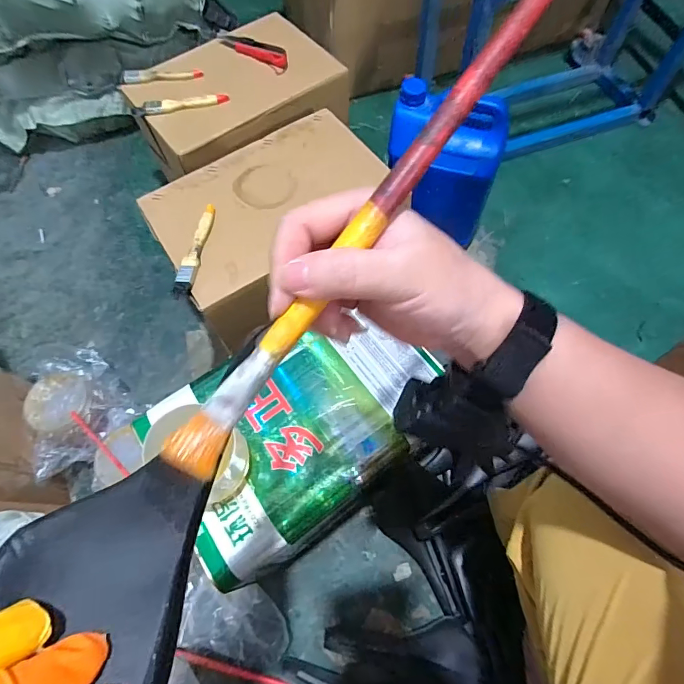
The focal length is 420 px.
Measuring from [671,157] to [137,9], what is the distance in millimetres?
1152

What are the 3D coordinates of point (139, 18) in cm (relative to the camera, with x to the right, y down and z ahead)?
(-40.0, -64.1, 82.9)

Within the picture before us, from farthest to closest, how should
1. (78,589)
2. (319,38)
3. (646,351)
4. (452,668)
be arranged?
(319,38), (646,351), (452,668), (78,589)

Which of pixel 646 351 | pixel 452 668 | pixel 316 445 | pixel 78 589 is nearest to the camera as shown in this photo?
pixel 78 589

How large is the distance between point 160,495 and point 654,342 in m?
0.84

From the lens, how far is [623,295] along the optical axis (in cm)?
79.5

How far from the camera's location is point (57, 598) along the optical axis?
0.15 m

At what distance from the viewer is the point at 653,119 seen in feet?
3.11

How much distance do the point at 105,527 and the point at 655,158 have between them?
46.50 inches

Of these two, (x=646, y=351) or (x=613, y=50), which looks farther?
(x=613, y=50)

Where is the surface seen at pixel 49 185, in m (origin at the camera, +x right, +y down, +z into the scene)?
(-0.686, -0.367, 0.981)

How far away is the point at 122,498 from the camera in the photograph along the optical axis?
0.18m

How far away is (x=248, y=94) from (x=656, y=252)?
845 millimetres

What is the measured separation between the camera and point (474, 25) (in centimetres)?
64.9

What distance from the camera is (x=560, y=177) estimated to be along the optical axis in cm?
91.9

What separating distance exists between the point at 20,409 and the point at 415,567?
665mm

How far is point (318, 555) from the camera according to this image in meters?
0.65

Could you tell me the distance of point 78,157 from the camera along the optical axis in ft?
3.36

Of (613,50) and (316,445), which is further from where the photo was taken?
(613,50)

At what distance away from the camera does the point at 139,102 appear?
2.395ft

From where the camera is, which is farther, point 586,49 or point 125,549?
point 586,49

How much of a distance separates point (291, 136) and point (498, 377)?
60.3 cm

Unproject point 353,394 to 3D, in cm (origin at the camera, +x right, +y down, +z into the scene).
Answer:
(1.4, 6.4, 50.7)
